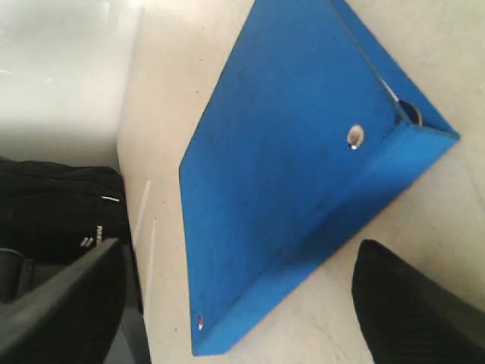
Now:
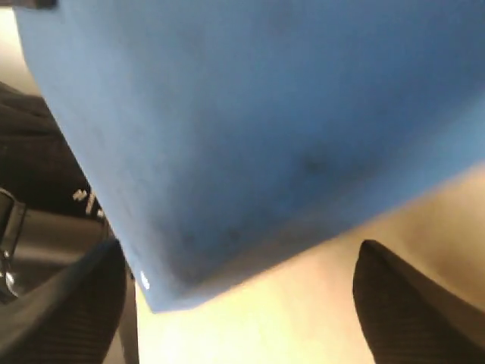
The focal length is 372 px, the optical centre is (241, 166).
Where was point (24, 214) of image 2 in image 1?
[33, 270]
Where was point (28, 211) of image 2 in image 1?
[36, 267]
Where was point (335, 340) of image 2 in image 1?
[289, 322]
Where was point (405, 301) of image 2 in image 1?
on the gripper
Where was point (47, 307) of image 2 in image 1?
on the gripper
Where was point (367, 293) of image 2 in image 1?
on the gripper
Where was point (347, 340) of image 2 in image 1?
[297, 320]
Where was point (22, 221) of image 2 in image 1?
[31, 276]
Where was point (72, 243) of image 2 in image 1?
hidden
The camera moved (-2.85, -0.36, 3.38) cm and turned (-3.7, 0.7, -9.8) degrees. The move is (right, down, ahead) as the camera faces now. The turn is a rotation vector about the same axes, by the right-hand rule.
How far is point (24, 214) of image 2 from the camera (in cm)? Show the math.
Match in image 1: (33, 270)
Lens distortion: small
Without the rotation = (33, 270) rotated by (3.7, -0.7, 9.8) degrees = (17, 208)
Disparity in x = 17 - 24 = -7 px, too small to triangulate
Depth: about 41.9 cm
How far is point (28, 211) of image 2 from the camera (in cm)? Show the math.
Match in image 1: (36, 267)
Lens distortion: small
Without the rotation = (36, 267) rotated by (3.7, -0.7, 9.8) degrees = (20, 206)
Disparity in x = 20 - 28 = -8 px, too small to triangulate
Depth: about 42.4 cm
